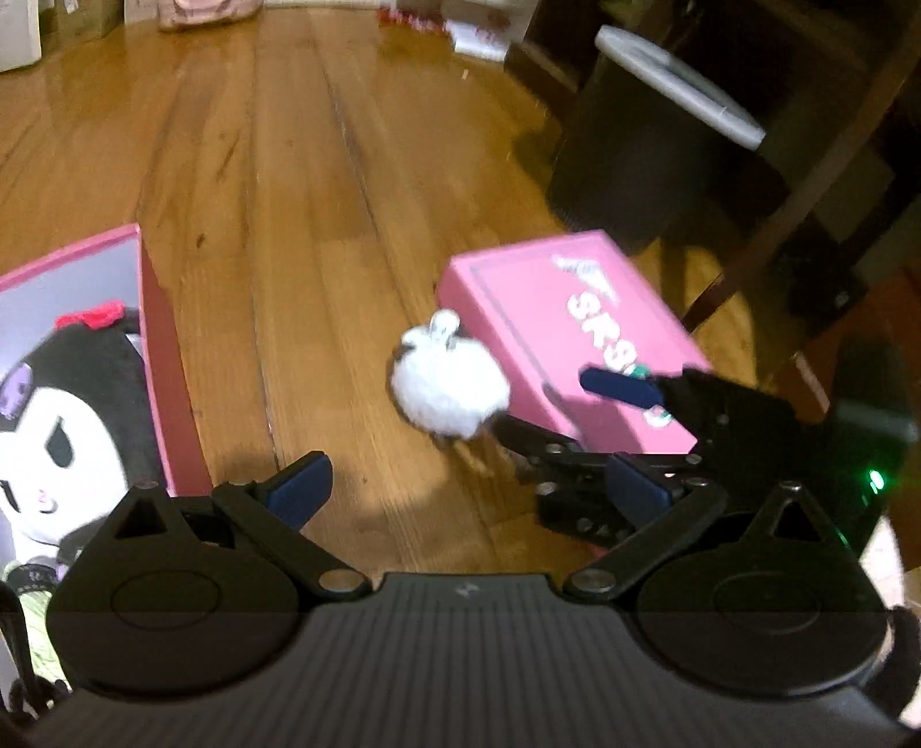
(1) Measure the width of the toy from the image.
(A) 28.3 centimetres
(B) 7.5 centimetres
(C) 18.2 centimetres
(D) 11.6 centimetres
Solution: B
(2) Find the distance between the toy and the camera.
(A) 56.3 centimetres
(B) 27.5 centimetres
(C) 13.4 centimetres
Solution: B
